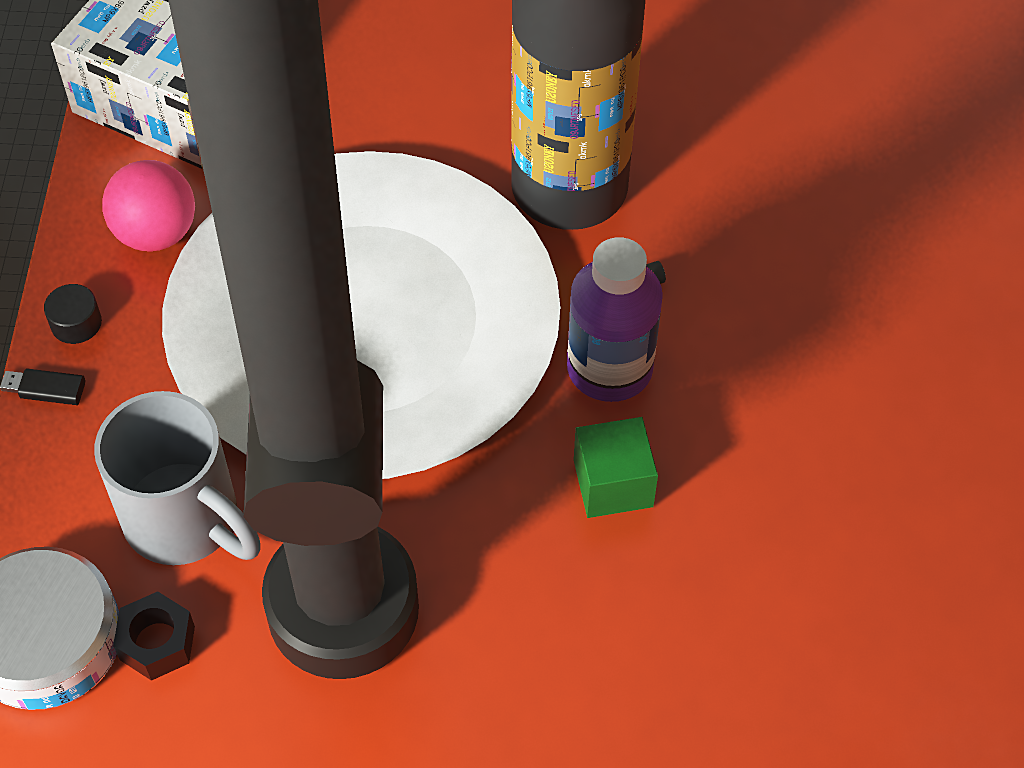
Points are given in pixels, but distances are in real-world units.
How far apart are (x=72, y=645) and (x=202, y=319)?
0.23 m

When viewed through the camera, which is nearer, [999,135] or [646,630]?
[646,630]

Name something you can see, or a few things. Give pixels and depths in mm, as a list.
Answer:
- mug (164, 460): 1057 mm
- bottle (614, 322): 1024 mm

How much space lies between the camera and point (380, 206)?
1158mm

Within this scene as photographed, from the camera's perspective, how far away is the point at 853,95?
4.000ft

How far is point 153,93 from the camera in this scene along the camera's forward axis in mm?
1139

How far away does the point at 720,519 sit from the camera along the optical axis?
3.443 ft

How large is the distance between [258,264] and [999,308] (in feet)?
1.93

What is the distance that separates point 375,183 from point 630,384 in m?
0.22

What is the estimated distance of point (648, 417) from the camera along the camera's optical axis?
1.09 meters

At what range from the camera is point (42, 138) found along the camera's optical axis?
2.00 metres

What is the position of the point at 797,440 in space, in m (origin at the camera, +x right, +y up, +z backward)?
(0.169, -0.034, -1.078)

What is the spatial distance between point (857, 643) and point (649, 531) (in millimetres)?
132

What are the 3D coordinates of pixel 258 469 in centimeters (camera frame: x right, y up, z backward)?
(-11.6, -3.9, -83.3)

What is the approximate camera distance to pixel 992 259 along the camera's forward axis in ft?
3.77

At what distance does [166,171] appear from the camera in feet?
3.67

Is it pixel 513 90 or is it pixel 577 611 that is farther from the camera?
pixel 513 90

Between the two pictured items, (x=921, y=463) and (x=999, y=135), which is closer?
(x=921, y=463)
